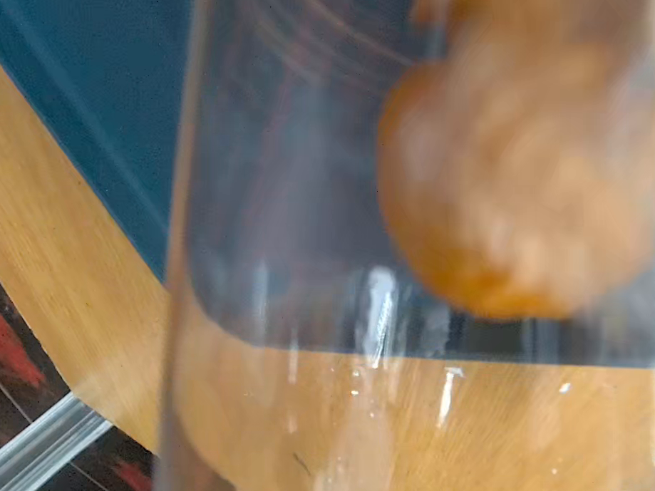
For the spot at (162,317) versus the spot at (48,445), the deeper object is the spot at (48,445).
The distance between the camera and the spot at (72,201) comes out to 23cm.
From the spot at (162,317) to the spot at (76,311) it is 10cm.
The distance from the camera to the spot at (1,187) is 27cm.
